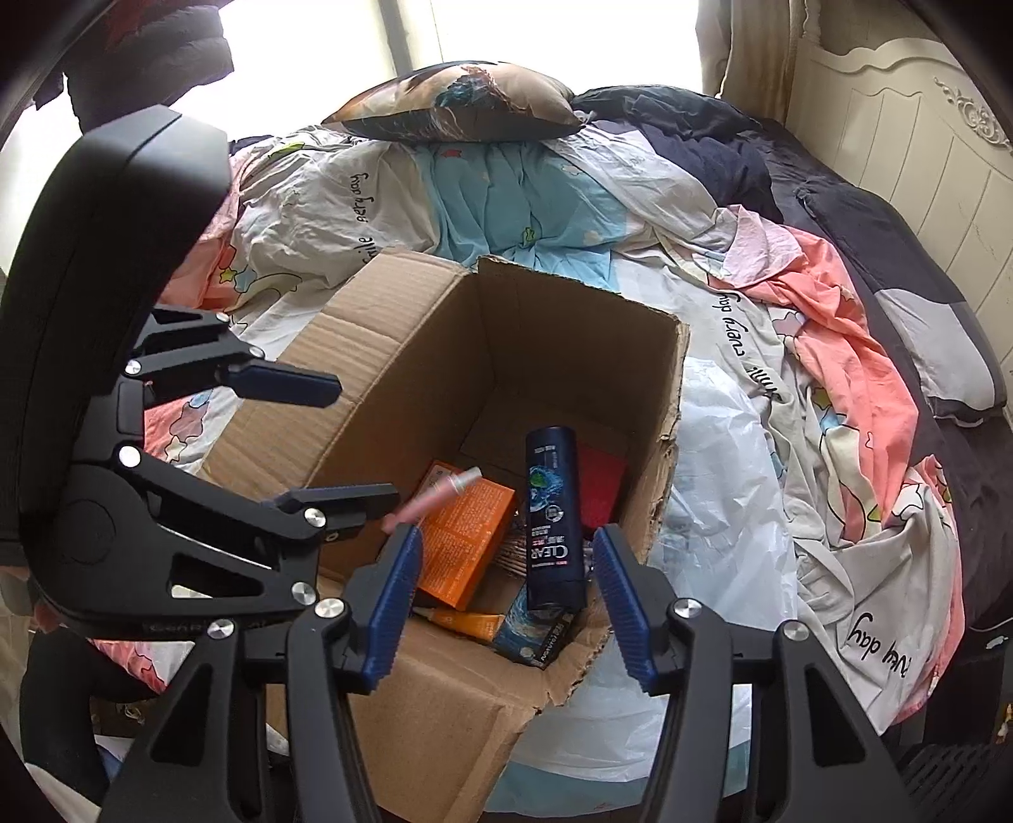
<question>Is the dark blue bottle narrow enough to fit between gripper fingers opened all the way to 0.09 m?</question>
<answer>yep</answer>
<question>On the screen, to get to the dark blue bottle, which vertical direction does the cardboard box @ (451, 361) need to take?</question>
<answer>down</answer>
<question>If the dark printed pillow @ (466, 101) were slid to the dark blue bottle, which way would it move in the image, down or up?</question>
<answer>down</answer>
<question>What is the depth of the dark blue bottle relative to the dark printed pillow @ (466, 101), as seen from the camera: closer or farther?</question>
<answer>closer</answer>
